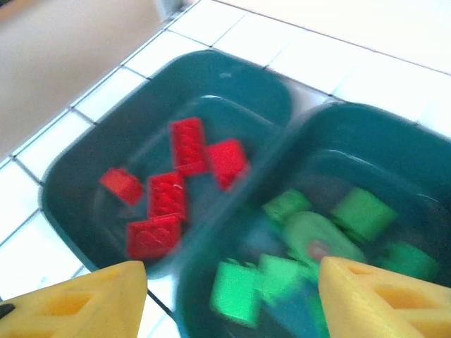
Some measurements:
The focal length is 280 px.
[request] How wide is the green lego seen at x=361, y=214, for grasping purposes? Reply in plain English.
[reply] Looks like 1.7 inches.
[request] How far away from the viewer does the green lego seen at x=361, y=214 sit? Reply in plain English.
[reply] 9.8 inches or so.
